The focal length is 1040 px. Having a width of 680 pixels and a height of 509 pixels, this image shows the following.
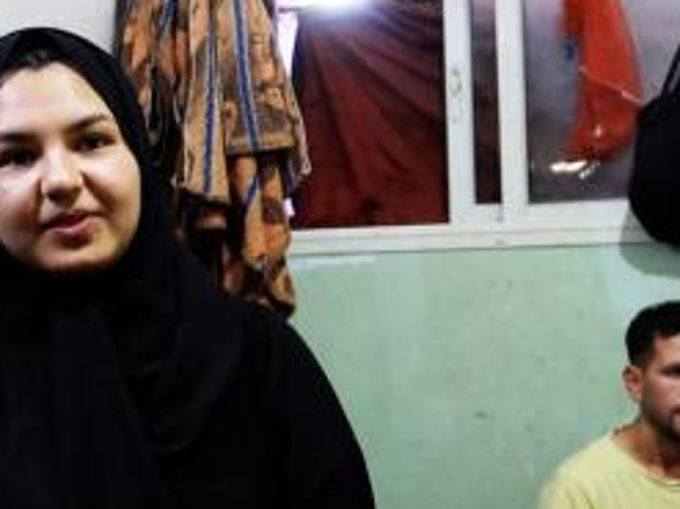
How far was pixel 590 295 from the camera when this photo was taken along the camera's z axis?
2.78 metres

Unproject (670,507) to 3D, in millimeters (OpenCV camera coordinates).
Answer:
(620, 476, 1945)

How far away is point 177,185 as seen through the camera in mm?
2169

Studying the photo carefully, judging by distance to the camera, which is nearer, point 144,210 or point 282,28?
point 144,210

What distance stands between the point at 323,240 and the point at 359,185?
19 cm

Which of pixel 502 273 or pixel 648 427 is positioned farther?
pixel 502 273

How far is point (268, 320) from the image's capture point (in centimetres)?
118

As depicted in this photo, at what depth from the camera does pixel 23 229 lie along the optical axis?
1059 mm

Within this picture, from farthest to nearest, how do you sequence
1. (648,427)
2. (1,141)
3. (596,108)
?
(596,108)
(648,427)
(1,141)

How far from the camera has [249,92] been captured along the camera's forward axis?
2.22 meters

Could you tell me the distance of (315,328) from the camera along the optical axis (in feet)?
9.83

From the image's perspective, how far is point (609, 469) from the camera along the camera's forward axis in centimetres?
196

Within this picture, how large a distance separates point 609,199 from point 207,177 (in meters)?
1.20

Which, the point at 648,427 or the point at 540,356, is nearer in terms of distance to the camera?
the point at 648,427

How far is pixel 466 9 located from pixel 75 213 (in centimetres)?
205

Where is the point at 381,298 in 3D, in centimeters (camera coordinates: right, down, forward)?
(12, 12, 293)

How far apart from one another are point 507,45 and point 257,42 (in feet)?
2.84

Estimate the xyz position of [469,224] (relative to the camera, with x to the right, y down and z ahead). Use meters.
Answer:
(0.36, -0.08, 2.89)

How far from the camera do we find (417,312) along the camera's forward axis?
9.55 ft

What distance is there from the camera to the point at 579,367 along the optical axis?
2792 mm

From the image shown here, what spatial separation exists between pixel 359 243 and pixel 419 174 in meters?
0.26

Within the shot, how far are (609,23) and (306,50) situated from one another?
85cm

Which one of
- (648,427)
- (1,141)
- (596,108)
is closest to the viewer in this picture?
(1,141)
